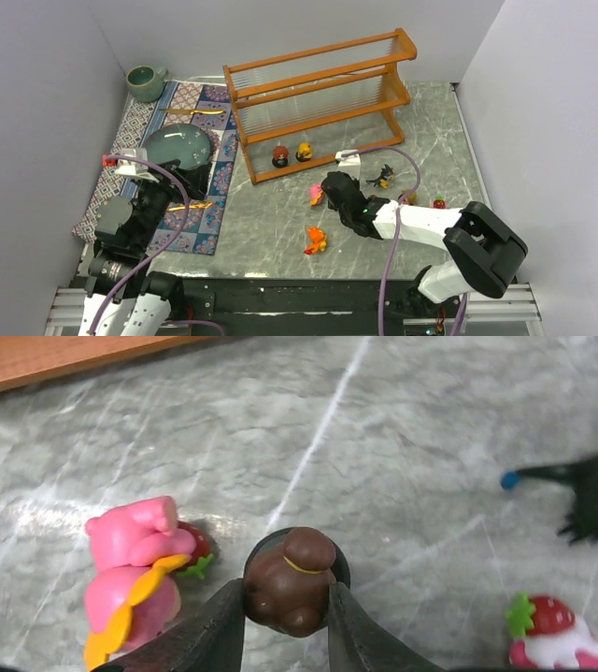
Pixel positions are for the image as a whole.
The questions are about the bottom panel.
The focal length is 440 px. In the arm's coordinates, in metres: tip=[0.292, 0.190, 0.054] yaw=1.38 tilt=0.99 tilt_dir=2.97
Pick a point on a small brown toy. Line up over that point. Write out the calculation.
Small brown toy: at (290, 575)
Going straight down, the gripper lands at: (284, 592)
Gap right in the image ≈ 0.002 m
Gap up in the image ≈ 0.005 m
Image right, in the arm's axes = (cos(yaw), sin(yaw)) = (cos(1.38), sin(1.38)) = (0.190, 0.982)
Image up, in the arm's axes = (-sin(yaw), cos(yaw)) = (-0.982, 0.190)
Move = gap right × image right + gap up × image up = 0.002 × (0.190, 0.982) + 0.005 × (-0.982, 0.190) = (-0.005, 0.003) m
New position = tip + move = (0.292, 0.190) + (-0.005, 0.003) = (0.287, 0.193) m
Length of the move = √((-0.005)² + 0.003²) = 0.006 m
Already lined up (within 0.02 m)? 0.006 < 0.02, so yes
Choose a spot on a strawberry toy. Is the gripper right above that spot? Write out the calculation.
Strawberry toy: at (547, 632)
Going straight down, the gripper lands at: (284, 592)
Gap right in the image ≈ 0.098 m
Gap up in the image ≈ -0.016 m
Image right, in the arm's axes = (cos(yaw), sin(yaw)) = (cos(1.38), sin(1.38)) = (0.190, 0.982)
Image up, in the arm's axes = (-sin(yaw), cos(yaw)) = (-0.982, 0.190)
Move = gap right × image right + gap up × image up = 0.098 × (0.190, 0.982) + (-0.016) × (-0.982, 0.190) = (0.034, 0.093) m
New position = tip + move = (0.292, 0.190) + (0.034, 0.093) = (0.326, 0.283) m
Length of the move = √(0.034² + 0.093²) = 0.099 m
Lined up (within 0.02 m)? 0.099 ≥ 0.02, so no
